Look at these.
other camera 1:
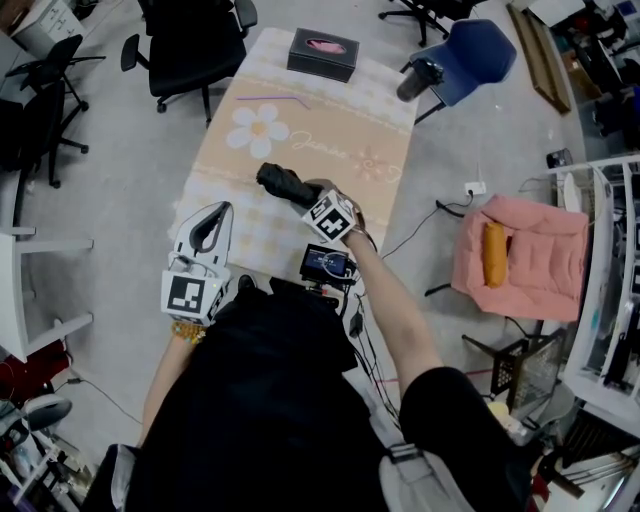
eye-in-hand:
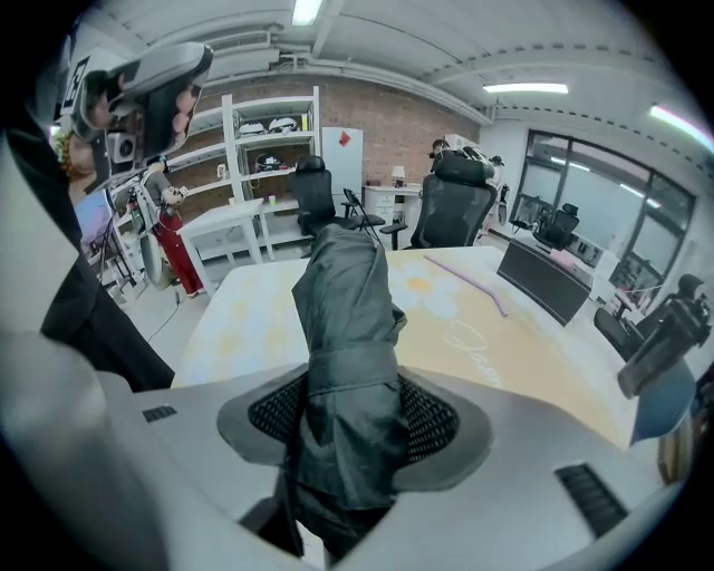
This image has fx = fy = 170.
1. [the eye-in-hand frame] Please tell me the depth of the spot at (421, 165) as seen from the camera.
292.3 centimeters.
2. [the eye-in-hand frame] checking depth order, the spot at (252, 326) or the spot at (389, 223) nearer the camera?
Closer: the spot at (252, 326)
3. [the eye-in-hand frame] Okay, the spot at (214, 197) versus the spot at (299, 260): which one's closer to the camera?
The nearer one is the spot at (299, 260).
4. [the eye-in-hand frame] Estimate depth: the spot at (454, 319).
Close to 23.6 centimeters.
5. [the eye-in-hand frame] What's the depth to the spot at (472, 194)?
It's 92.3 centimeters away.
